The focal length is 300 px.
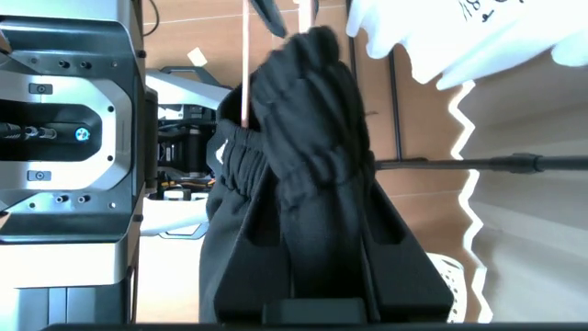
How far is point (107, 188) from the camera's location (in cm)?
37.3

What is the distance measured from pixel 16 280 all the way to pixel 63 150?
158mm

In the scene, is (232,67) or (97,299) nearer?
(97,299)

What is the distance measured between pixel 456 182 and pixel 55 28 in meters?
1.39

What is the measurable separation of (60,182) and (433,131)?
1.28 meters

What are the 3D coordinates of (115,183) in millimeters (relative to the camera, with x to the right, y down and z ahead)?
(-226, 20, 375)

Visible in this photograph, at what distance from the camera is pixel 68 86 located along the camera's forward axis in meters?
0.36

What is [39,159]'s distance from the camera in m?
0.36

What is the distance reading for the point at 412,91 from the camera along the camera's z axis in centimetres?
125.7

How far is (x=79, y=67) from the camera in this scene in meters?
0.38

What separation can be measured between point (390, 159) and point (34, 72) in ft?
3.83

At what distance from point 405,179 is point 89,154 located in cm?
118.2

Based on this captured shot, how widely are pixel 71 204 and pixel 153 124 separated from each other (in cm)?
17.2

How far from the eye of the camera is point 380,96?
1.25m

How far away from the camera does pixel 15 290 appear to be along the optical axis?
1.113 ft

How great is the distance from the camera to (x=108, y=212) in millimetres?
377

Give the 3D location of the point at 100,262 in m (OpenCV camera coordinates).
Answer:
(-0.231, 0.114, 0.353)

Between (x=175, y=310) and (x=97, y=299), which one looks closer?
(x=97, y=299)

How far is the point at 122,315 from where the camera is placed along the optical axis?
0.36m

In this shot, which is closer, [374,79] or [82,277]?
[82,277]

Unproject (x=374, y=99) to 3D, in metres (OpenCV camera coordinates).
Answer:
(0.342, -0.285, 1.255)
